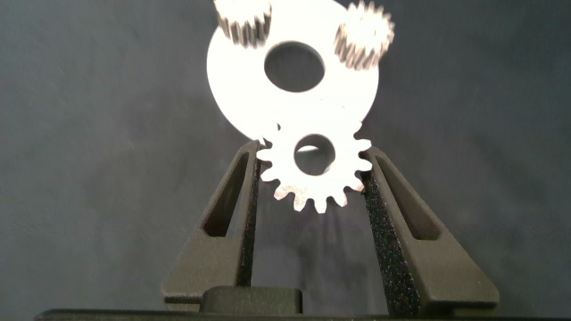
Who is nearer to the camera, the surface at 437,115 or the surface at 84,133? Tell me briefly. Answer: The surface at 84,133 is nearer.
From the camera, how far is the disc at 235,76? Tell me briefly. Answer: Somewhere near 22.7 cm.
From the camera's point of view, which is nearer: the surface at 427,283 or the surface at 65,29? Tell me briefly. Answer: That's the surface at 427,283.
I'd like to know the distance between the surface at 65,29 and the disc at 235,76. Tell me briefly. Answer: Roughly 14.1 cm in a straight line.
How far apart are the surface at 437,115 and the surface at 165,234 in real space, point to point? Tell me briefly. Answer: Just about 23.8 cm.
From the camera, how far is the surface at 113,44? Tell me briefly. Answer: It's 23.0 cm away.
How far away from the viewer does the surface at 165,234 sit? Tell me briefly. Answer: About 20.5 cm from the camera.
